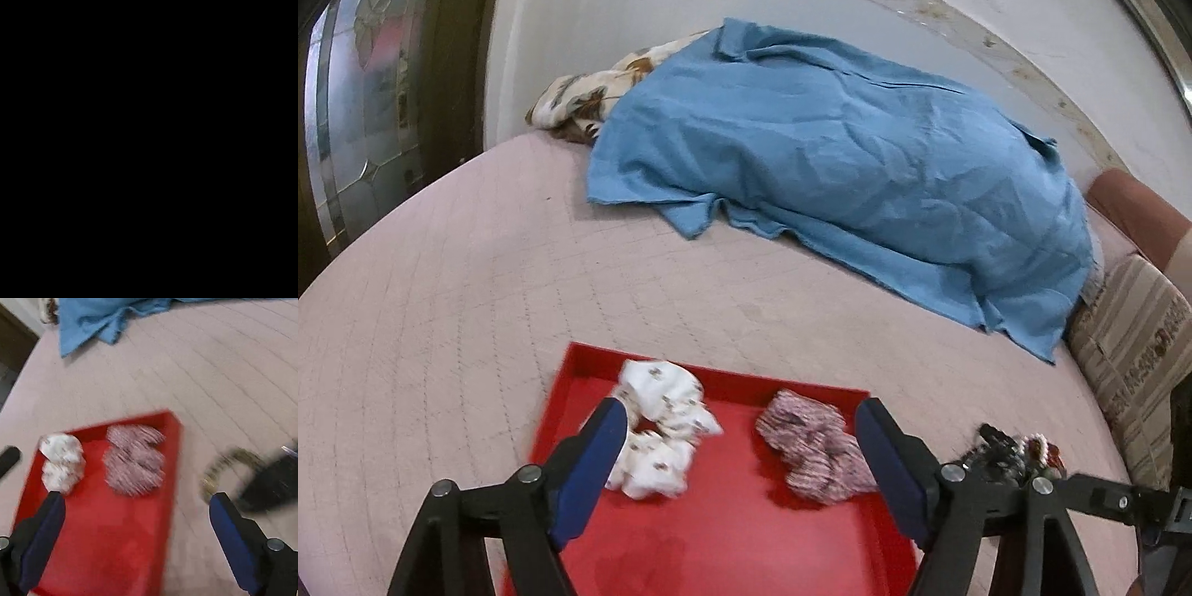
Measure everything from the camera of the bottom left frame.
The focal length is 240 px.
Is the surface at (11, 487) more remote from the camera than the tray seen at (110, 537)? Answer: Yes.
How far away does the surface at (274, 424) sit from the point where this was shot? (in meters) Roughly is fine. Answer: Approximately 0.23 meters.
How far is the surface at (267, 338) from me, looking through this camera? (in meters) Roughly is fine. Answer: Approximately 0.27 meters.
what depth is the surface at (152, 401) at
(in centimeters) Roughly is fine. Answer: Approximately 33 centimeters.
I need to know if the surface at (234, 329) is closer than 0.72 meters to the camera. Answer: Yes.
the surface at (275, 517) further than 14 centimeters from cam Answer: Yes.
